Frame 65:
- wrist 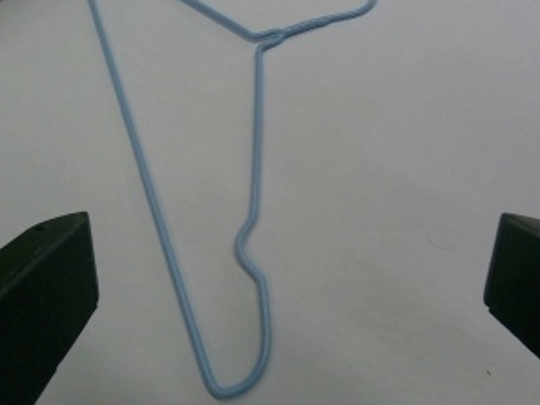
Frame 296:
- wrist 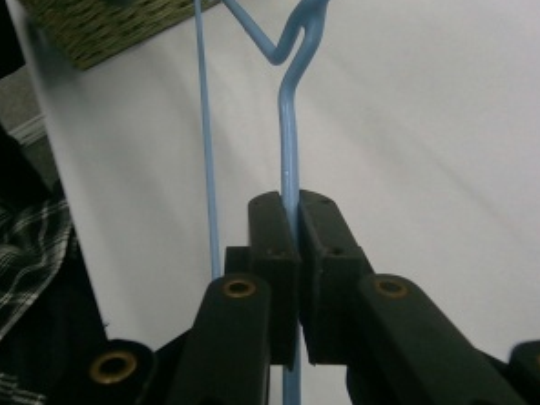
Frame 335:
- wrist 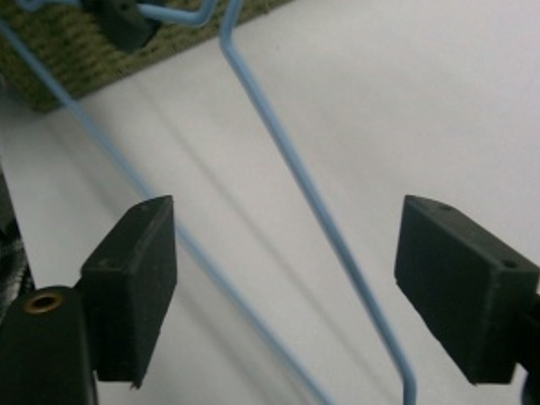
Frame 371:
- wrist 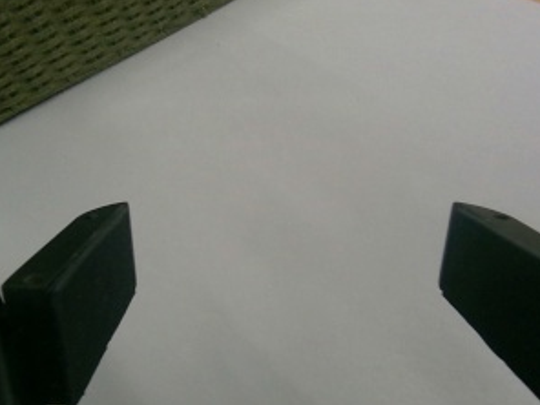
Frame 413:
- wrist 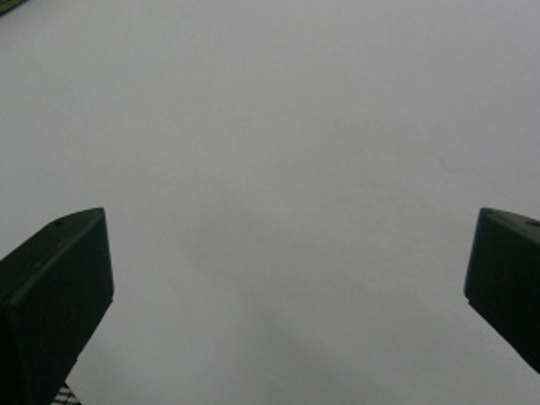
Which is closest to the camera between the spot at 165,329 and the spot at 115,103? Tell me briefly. The spot at 165,329.
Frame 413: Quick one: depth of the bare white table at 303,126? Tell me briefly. The camera is 24.4 centimeters from the bare white table at 303,126.
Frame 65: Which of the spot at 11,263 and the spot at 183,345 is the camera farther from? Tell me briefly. The spot at 183,345, it's more distant.
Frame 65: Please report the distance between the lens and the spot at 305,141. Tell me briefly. 23.8 centimeters, roughly.
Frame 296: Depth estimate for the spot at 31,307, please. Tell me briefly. About 29.7 centimeters from the camera.
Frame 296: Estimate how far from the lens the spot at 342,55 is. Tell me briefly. The depth is 30.5 centimeters.
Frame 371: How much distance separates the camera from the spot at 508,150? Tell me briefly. Depth: 28.7 centimeters.
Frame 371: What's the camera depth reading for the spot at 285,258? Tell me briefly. Maybe 25.6 centimeters.
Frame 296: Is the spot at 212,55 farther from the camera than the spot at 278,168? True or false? true
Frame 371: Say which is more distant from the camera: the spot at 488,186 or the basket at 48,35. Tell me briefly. The basket at 48,35 sits farther back.
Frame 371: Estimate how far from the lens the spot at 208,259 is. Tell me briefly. Somewhere near 26.0 centimeters.
